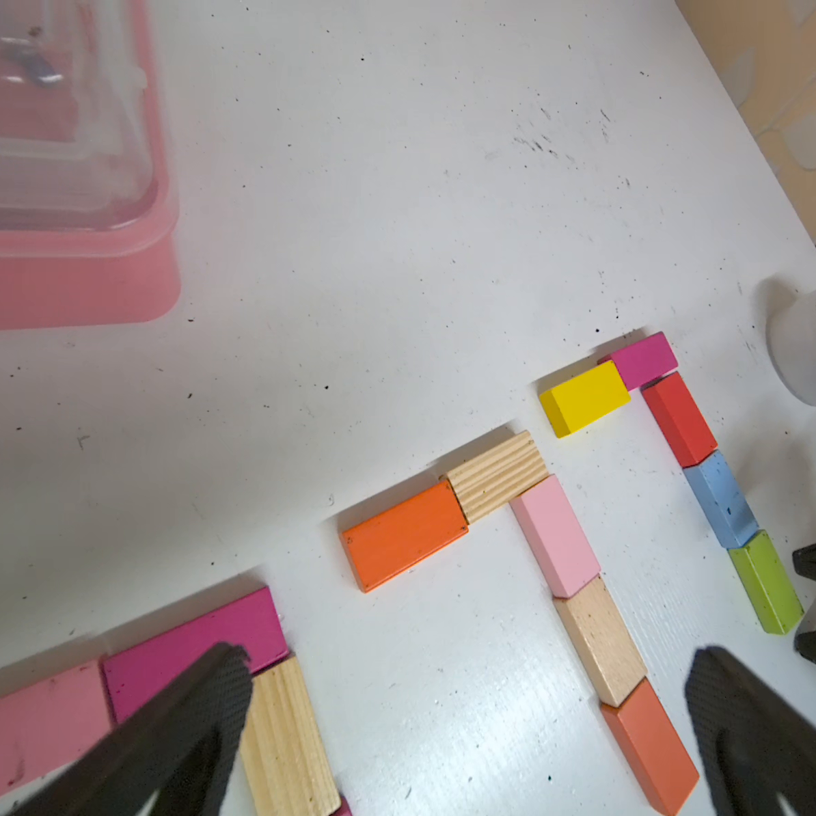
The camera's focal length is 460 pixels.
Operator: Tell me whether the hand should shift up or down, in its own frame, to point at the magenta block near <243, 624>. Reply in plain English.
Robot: To aim directly at the magenta block near <243, 624>, the end effector must shift, in its own frame, down.
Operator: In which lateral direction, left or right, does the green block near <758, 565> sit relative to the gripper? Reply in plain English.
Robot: From the hand's current position, the green block near <758, 565> is to the right.
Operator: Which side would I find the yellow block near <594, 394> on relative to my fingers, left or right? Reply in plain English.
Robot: With respect to the fingers, the yellow block near <594, 394> is located on the right.
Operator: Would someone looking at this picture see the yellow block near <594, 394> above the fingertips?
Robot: Yes.
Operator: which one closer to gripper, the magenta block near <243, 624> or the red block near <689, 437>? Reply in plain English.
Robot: Comparing distances from the fingertips to the magenta block near <243, 624> and to the red block near <689, 437>, the shorter one belongs to the magenta block.
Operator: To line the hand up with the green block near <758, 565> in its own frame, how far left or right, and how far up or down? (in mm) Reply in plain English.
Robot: To center the green block near <758, 565> on the tool axis, the gripper moves 203 millimeters right and 151 millimeters down.
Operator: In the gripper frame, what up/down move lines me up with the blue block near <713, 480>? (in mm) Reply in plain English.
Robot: In the gripper frame, the vertical correction needed to align with the blue block near <713, 480> is 103 millimeters down.
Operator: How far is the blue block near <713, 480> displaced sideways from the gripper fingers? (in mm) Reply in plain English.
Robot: I need to move sideways to line up with the blue block near <713, 480>, and the move is 173 millimeters right.
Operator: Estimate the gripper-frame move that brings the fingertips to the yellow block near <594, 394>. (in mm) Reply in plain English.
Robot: Using the gripper's own axes, the move from the fingertips to the yellow block near <594, 394> is 81 millimeters right, 41 millimeters down and 212 millimeters forward.
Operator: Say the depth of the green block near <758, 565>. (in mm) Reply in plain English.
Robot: From the look of it, the green block near <758, 565> is 325 millimeters from the camera.
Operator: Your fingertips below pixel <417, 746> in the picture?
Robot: No.
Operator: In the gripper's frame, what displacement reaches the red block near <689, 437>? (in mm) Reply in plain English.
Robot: Measured from the fingertips in the end effector's frame, the red block near <689, 437> lies 157 millimeters right, 78 millimeters down and 224 millimeters forward.
